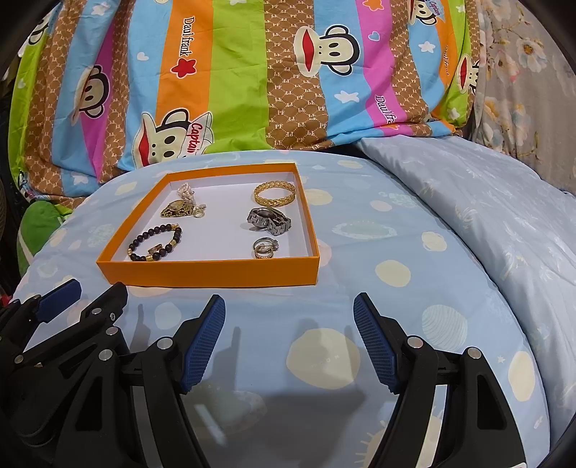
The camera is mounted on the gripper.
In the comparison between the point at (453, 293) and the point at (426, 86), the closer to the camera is the point at (453, 293).
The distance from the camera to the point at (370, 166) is 16 inches.
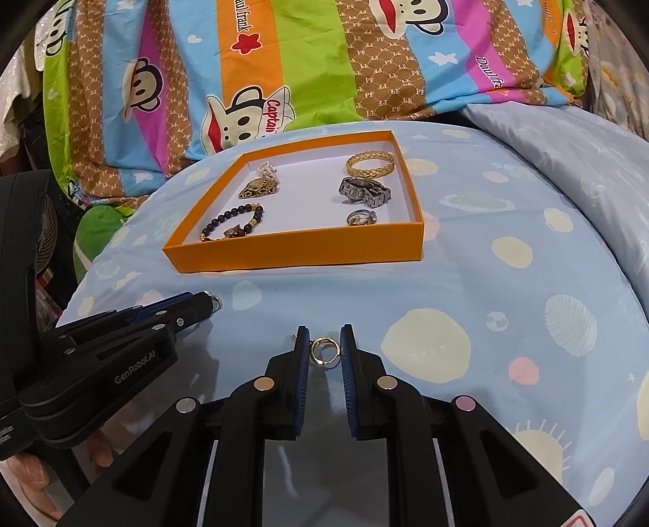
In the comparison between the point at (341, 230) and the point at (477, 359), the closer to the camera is the point at (477, 359).
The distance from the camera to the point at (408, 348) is 5 inches.
